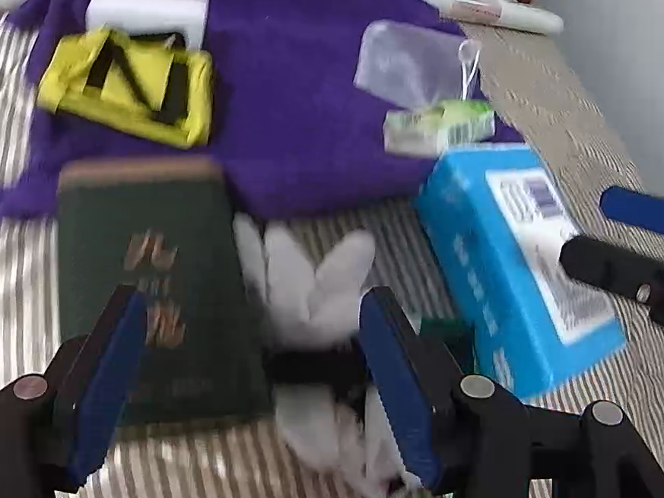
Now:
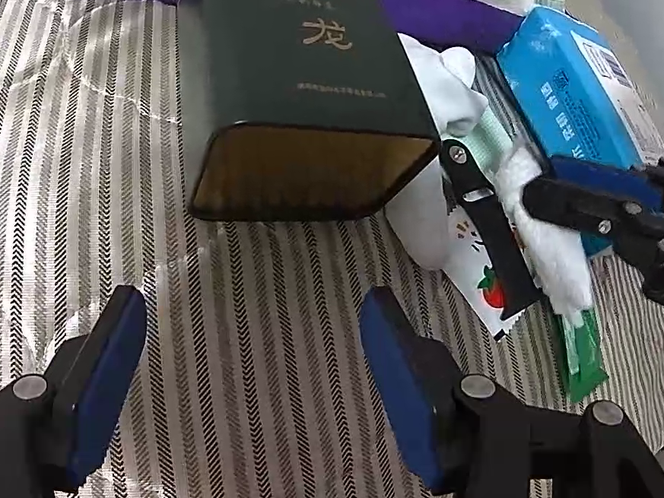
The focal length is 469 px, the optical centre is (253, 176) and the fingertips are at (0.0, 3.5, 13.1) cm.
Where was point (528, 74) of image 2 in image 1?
[441, 225]
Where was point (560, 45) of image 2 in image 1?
[470, 196]
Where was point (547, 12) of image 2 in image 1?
[459, 156]
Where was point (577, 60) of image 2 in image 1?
[489, 211]
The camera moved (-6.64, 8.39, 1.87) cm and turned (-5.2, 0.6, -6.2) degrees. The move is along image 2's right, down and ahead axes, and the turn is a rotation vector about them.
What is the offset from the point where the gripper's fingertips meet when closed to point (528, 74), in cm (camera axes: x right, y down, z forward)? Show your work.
In image 1: (441, 225)
Lens distortion: too large to triangulate
Depth ≈ 26.3 cm
Right of the camera ≈ 18.0 cm
Down from the camera ≈ -6.7 cm
Offset = (right, down, depth) - fingertips = (18.0, -6.7, 26.3) - (0.0, 3.5, 13.1) = (18.0, -10.2, 13.2) cm
Would the fingertips close on that exact spot? no
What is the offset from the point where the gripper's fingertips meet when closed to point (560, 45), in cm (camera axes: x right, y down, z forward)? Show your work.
In image 1: (470, 196)
Lens distortion: too large to triangulate
Depth ≈ 23.4 cm
Right of the camera ≈ 18.9 cm
Down from the camera ≈ -8.1 cm
Offset = (right, down, depth) - fingertips = (18.9, -8.1, 23.4) - (0.0, 3.5, 13.1) = (18.9, -11.6, 10.3) cm
Would the fingertips close on that exact spot? no
